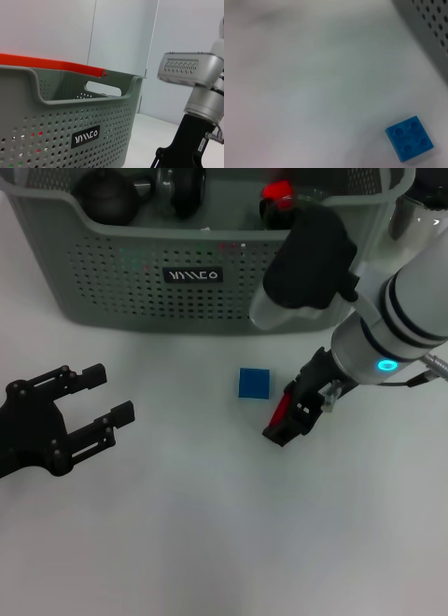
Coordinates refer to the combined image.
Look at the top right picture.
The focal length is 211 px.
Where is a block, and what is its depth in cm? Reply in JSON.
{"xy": [409, 138], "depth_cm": 19.3}
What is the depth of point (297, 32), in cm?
24.7
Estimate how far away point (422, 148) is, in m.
0.190
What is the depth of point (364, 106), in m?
0.215
